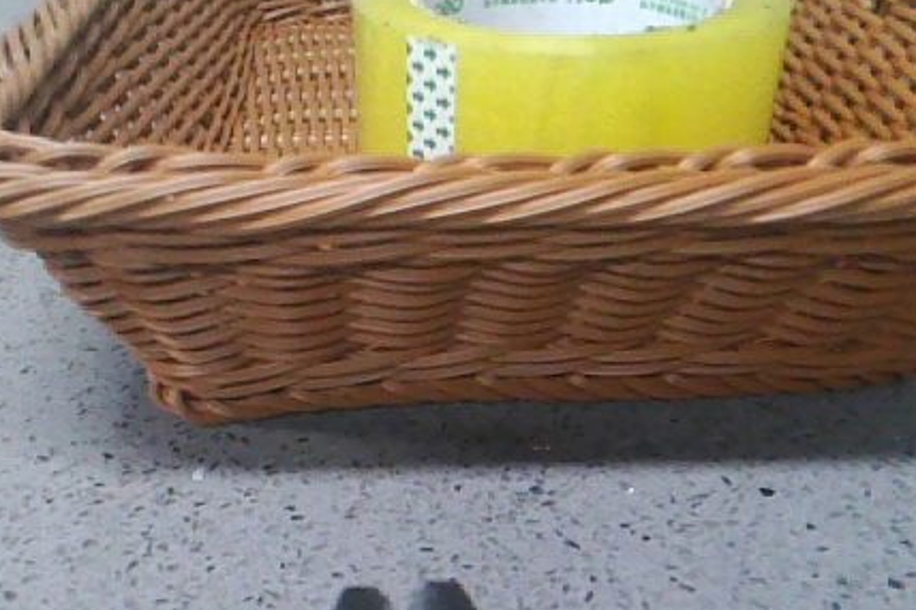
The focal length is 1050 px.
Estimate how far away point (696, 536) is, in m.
0.202
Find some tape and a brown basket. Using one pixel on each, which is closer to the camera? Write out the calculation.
Tape: pixel (555, 52), depth ≈ 23.3 cm
Brown basket: pixel (797, 251), depth ≈ 18.3 cm
Depths: 18.3 < 23.3
Closer to the camera: brown basket
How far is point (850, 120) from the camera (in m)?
0.302
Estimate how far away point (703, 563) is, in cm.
19.6
